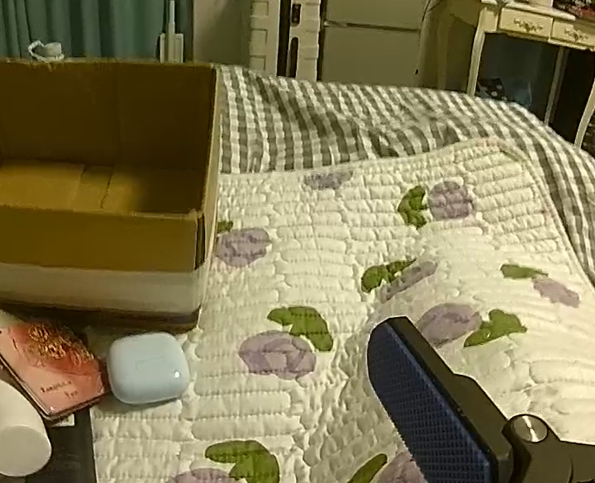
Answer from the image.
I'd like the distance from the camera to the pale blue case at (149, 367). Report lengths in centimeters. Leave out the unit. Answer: 28.8
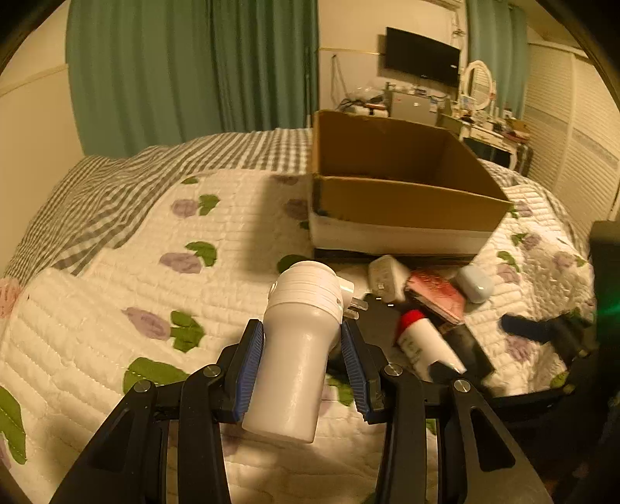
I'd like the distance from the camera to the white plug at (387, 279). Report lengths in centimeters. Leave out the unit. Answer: 21.3
